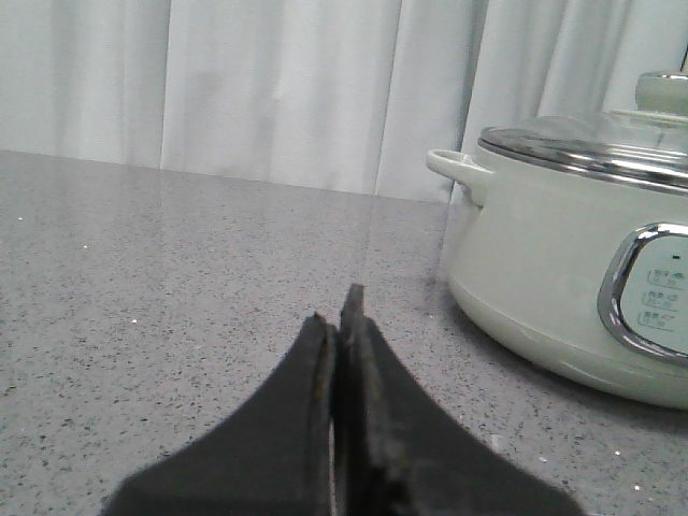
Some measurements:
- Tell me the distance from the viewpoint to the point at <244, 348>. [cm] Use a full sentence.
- The estimated depth of the point at <244, 348> from the camera is 32.7 cm.
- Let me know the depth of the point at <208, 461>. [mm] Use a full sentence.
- Looking through the camera, the point at <208, 461> is about 61 mm away.
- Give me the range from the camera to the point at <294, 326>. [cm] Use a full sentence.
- In camera coordinates, the point at <294, 326> has a depth of 36.2 cm.
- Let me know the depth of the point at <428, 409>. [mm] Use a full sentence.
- Looking through the camera, the point at <428, 409> is about 80 mm away.
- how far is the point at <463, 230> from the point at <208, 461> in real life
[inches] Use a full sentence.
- The direct distance between the point at <208, 461> and the point at <463, 230> works out to 13.1 in.
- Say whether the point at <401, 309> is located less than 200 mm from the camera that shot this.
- No.
